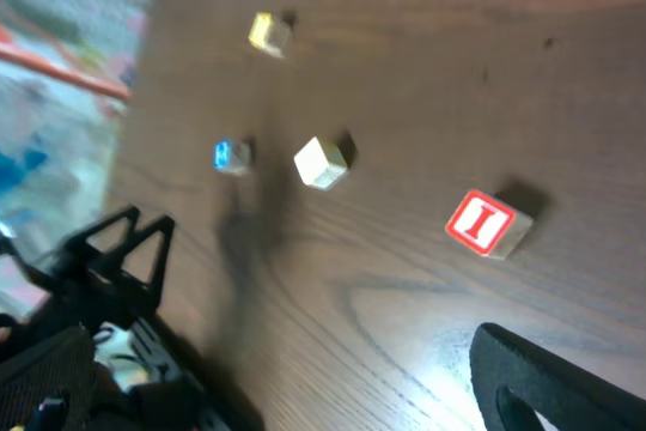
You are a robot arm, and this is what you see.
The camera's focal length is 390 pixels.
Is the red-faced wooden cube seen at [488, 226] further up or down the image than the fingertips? up
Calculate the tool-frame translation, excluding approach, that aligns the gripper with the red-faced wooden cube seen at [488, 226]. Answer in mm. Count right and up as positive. [+119, -26]
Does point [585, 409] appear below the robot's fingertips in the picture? yes
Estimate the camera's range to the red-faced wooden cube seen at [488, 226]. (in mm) 219
